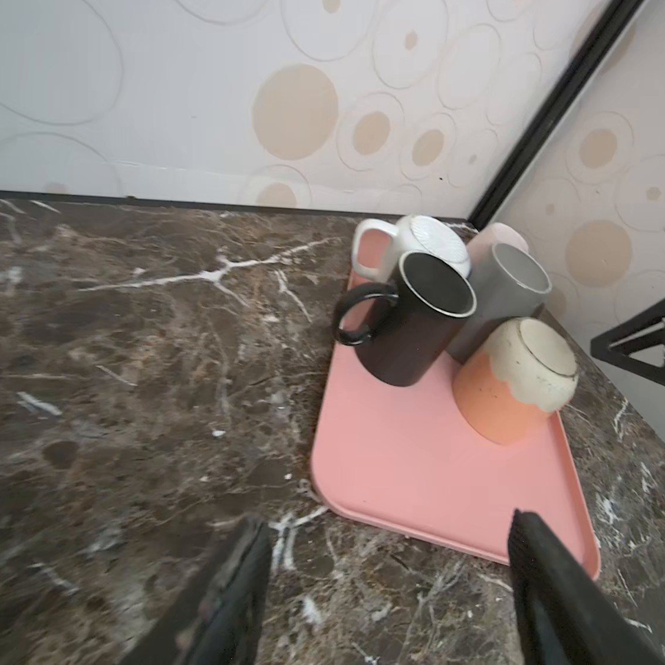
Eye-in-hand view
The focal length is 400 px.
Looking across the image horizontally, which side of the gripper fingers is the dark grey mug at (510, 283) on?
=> Right.
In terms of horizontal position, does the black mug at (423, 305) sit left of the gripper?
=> No.
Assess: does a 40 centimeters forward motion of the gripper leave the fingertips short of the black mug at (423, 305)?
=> No.
